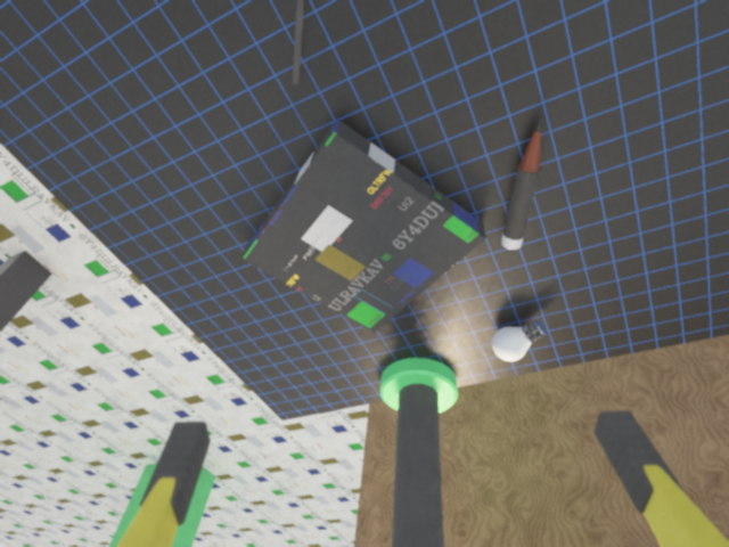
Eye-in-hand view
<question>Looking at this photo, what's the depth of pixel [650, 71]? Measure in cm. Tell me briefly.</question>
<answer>Depth: 32.2 cm.</answer>
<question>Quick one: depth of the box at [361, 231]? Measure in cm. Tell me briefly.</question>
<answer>About 40.6 cm.</answer>
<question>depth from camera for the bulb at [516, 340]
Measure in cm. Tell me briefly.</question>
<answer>47.2 cm, roughly.</answer>
